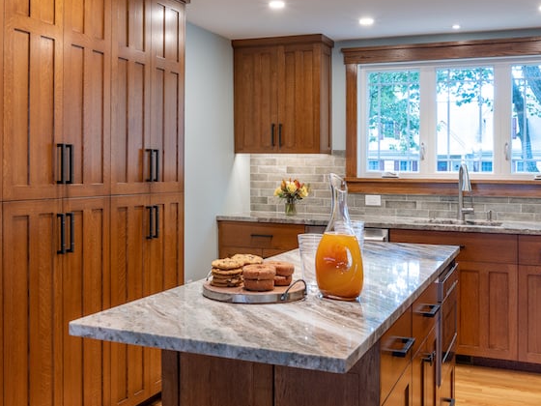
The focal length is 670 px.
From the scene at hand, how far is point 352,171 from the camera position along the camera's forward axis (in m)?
5.56

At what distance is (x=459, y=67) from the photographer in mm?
5330

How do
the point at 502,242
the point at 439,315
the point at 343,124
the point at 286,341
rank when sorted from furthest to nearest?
the point at 343,124 > the point at 502,242 > the point at 439,315 > the point at 286,341

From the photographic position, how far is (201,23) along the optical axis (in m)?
4.79

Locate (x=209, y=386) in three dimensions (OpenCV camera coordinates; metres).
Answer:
(-0.17, 0.50, 1.81)

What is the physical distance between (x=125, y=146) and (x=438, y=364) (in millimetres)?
1793

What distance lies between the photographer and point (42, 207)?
277 centimetres

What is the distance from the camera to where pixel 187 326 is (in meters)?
1.67

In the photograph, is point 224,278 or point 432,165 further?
point 432,165

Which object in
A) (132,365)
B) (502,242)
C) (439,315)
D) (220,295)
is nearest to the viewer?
(220,295)

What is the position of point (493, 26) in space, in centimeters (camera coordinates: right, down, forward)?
(159, -127, 499)

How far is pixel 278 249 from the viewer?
16.9ft

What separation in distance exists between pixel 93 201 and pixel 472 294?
280 centimetres

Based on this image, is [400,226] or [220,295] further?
[400,226]

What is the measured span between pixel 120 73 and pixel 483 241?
2.73m

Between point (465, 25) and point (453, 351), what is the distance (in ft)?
8.52

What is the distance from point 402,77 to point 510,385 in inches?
96.3

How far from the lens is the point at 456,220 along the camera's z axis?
525 centimetres

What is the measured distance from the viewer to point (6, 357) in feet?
8.49

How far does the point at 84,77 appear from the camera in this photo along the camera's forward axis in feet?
9.91

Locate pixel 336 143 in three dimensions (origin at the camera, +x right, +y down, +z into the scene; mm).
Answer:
(537, -488, 5603)

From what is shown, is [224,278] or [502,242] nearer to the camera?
[224,278]

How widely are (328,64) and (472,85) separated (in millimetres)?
1111
